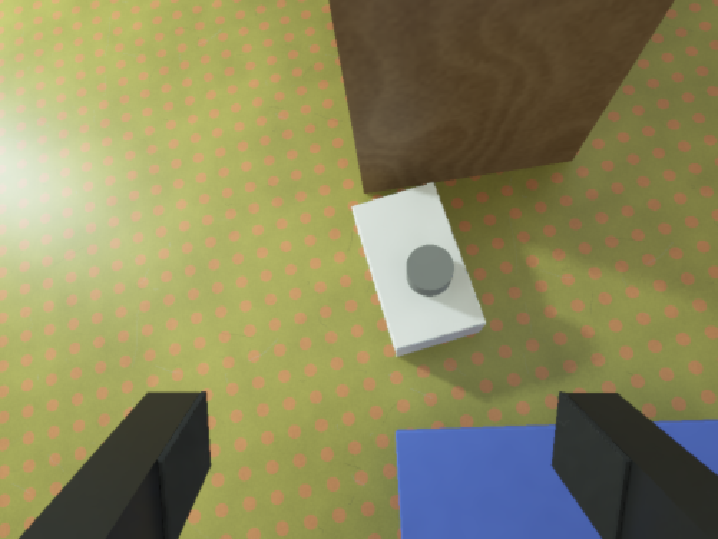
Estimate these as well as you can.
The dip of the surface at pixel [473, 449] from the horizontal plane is 0 degrees.
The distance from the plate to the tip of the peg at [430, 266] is 0.4 in.
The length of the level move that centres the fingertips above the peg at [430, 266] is 2.3 in.
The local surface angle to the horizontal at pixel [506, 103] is 90 degrees.
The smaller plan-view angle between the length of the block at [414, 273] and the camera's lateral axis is 74 degrees.
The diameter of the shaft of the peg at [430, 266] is 0.7 in.
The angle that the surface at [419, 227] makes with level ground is 0 degrees.
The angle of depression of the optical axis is 72 degrees.
